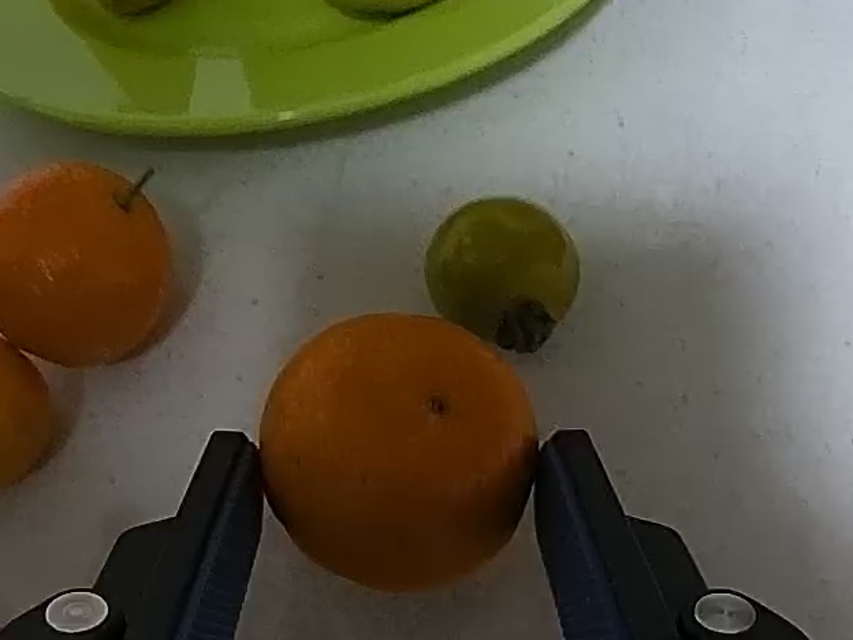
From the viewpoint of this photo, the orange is 0.109 metres away.
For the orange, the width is 0.040 metres.
